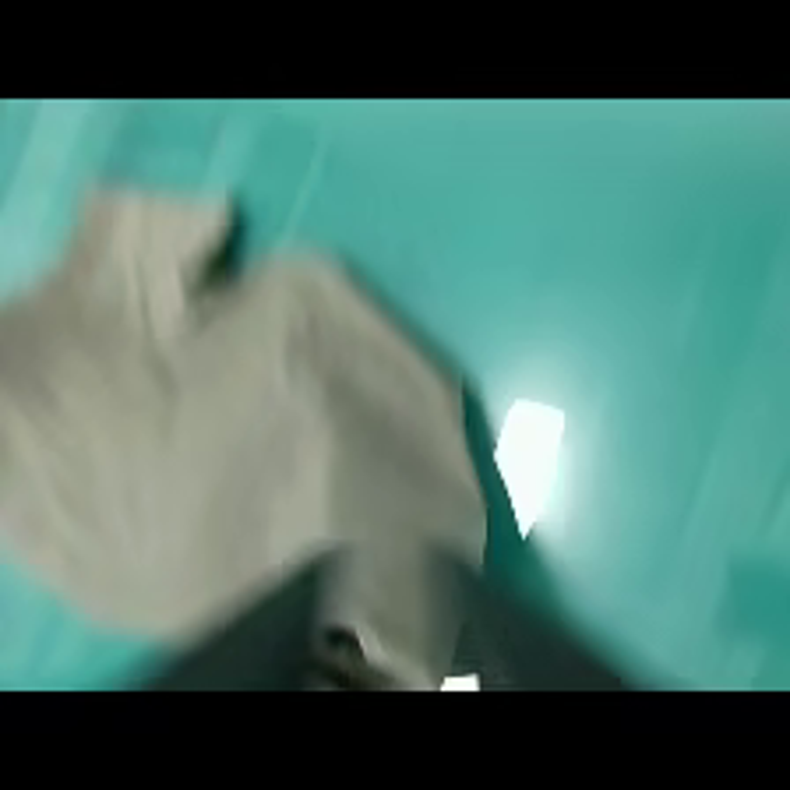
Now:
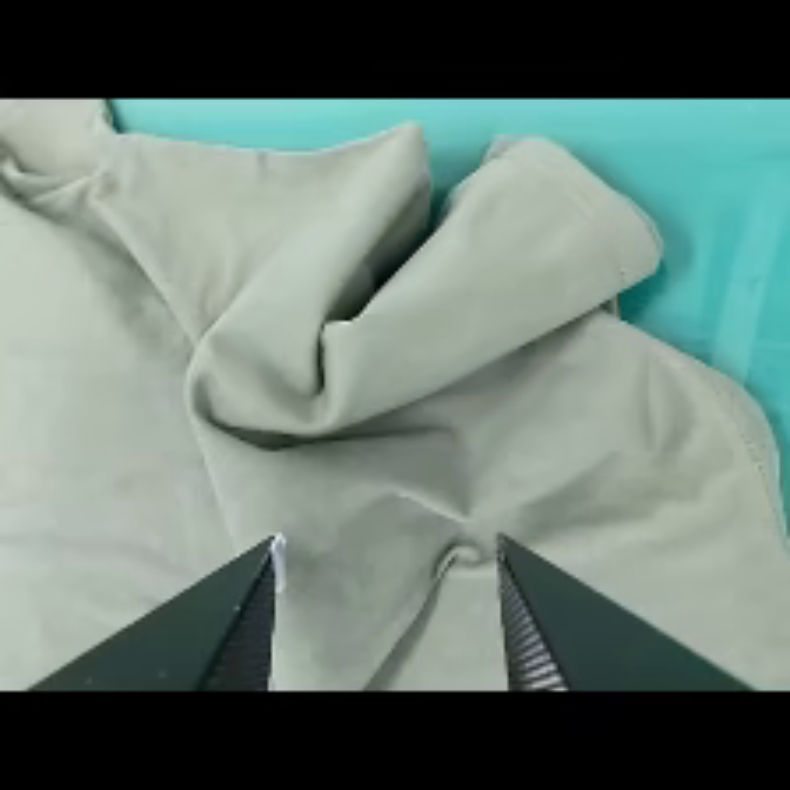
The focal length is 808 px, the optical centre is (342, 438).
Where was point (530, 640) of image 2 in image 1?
on the gripper
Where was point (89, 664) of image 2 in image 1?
on the gripper
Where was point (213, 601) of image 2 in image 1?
on the gripper
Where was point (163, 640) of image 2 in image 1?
on the gripper
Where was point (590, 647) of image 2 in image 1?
on the gripper
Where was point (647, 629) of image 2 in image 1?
on the gripper
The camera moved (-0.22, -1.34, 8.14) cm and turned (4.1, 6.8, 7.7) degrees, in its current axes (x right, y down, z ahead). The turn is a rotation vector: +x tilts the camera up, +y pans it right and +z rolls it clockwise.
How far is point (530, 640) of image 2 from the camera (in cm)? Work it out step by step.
In image 1: it moves with the camera, so can't triangulate
Depth by eye ≈ 14.5 cm
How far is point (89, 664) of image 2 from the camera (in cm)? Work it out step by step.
In image 1: it moves with the camera, so can't triangulate
Depth by eye ≈ 11.1 cm
